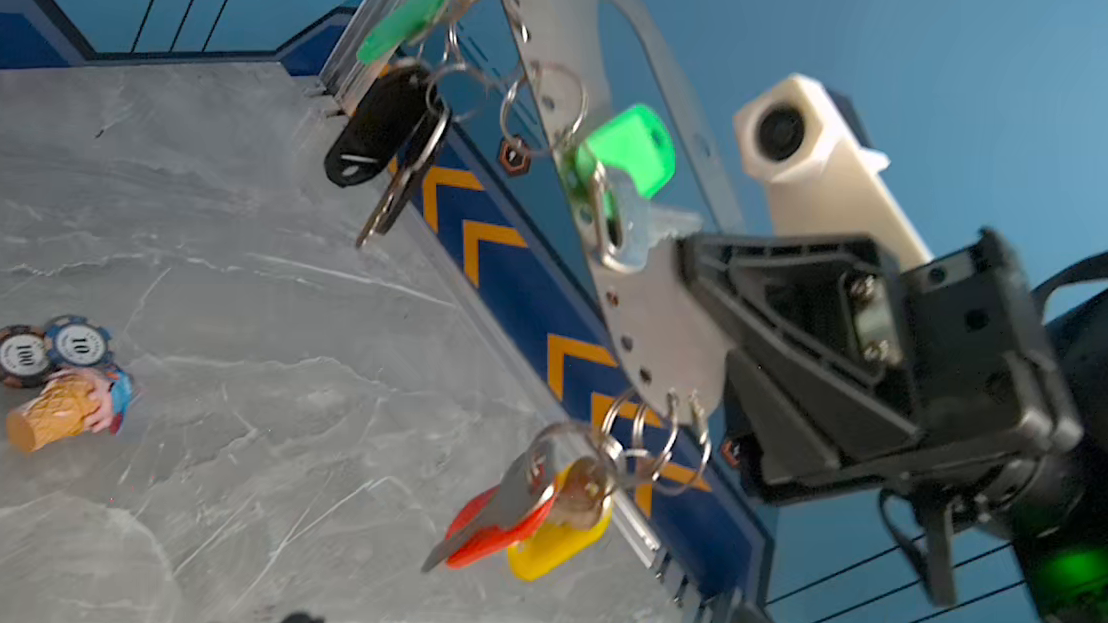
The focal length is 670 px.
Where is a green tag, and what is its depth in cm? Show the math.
Location: (631, 144)
Opposite edges: (605, 124), (652, 197)
Apparent size = √((652 - 605)² + (197 - 124)²) = 87 px
True size ≈ 2.3 cm
Distance = focal length · true size / apparent size = 670 · 2.3 / 87 = 17.7 cm
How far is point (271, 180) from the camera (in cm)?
64.4
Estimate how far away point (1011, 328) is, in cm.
18.9
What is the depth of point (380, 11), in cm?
77.5
